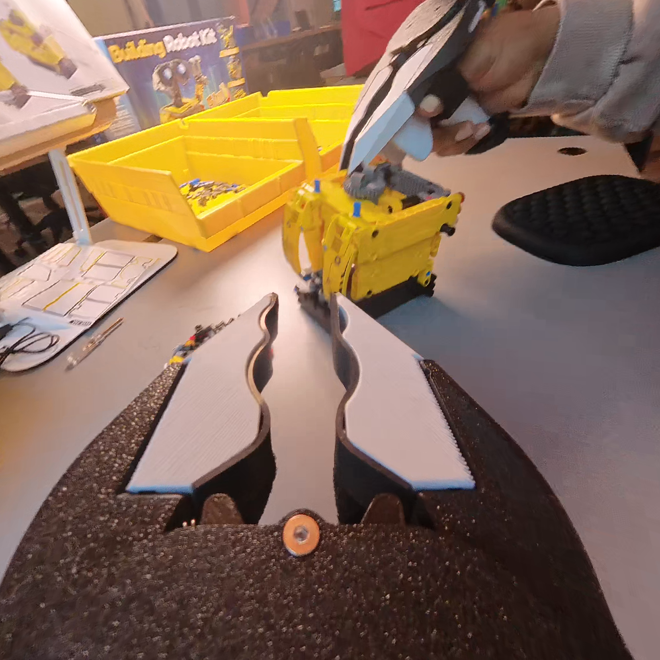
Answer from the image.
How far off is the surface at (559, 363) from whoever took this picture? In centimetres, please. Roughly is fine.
24 centimetres
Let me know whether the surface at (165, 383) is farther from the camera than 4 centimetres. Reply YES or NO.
YES
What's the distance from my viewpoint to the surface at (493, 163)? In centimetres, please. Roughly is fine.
52 centimetres
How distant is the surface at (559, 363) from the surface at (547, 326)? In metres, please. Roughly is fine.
0.04 metres
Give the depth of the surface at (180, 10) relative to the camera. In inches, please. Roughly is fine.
22 inches
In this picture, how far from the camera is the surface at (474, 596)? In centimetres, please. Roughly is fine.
5 centimetres
